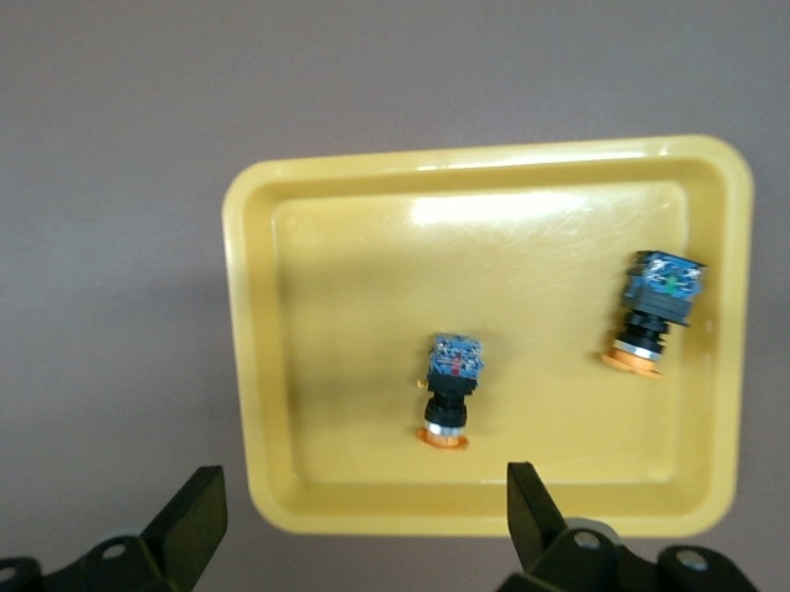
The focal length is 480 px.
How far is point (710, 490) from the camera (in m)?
0.314
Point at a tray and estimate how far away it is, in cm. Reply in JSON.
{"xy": [347, 310], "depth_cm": 34.7}
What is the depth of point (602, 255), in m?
0.324
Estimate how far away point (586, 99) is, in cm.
30.9
